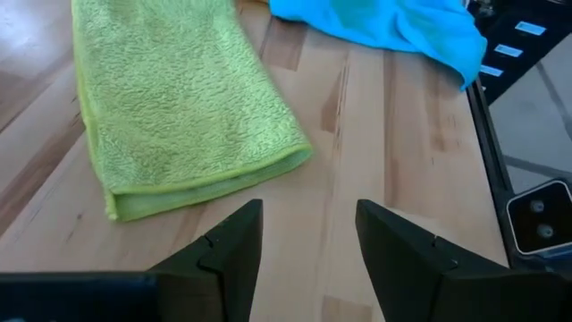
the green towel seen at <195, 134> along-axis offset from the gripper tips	108 millimetres
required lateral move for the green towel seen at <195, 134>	Left
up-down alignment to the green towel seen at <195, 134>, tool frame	3 millimetres up
